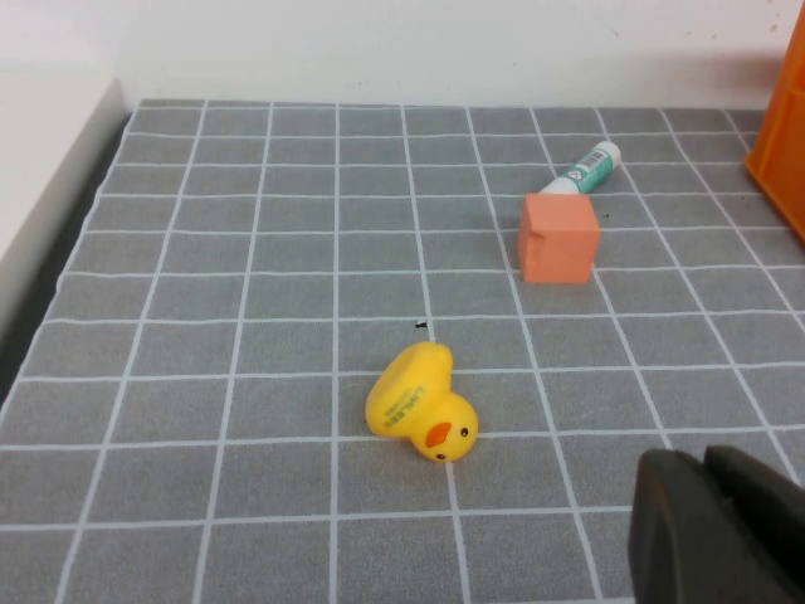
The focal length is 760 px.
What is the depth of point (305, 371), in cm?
36.9
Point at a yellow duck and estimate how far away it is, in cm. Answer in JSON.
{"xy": [420, 403], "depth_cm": 30.8}
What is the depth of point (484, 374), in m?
0.37
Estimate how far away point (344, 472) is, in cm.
32.4
